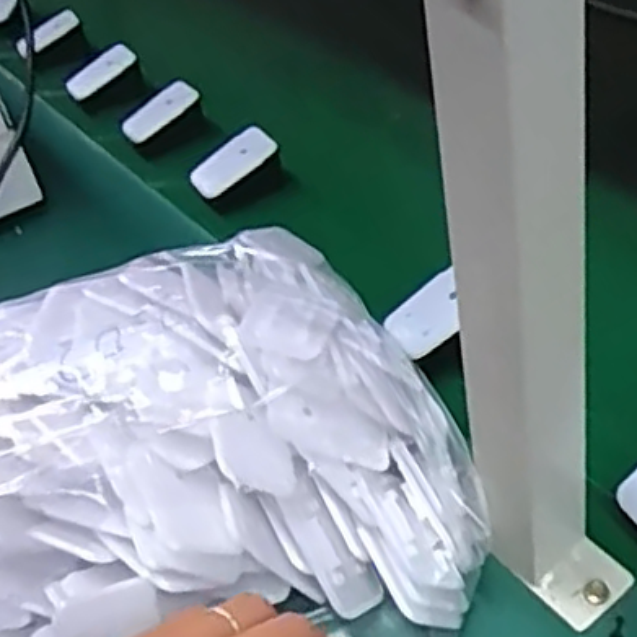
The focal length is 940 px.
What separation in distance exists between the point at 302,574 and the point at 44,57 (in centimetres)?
75.8

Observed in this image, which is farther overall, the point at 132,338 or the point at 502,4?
the point at 132,338

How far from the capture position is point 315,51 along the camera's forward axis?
156.8cm

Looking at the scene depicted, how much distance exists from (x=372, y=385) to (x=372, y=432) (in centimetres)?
2.3

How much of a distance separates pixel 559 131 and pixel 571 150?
1.0 cm

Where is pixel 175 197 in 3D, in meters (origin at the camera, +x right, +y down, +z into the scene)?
(-0.123, -0.107, 0.835)

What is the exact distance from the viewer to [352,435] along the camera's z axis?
46.6 centimetres

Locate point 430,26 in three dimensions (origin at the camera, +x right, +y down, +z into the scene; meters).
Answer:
(0.036, -0.095, 0.295)

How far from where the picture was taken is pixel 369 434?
46.9 centimetres

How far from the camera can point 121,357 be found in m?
0.48

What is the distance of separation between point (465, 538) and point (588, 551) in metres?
0.07

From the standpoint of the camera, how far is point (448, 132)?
0.32 m

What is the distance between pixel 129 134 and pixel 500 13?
23.45 inches

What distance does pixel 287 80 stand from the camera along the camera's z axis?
1602 millimetres

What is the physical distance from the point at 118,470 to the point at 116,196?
1.312 ft

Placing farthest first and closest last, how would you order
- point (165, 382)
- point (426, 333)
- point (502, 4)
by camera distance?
1. point (426, 333)
2. point (165, 382)
3. point (502, 4)

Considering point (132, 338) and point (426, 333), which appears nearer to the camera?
point (132, 338)

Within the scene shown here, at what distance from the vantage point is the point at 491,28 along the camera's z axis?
27.8 cm

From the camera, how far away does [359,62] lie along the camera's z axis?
5.160 feet

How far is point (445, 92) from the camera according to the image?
0.31 m

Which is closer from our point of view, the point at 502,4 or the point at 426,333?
the point at 502,4

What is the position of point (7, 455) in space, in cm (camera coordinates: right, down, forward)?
(-13.8, 6.0, 45.6)

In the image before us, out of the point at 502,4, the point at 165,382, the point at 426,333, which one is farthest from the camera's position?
the point at 426,333
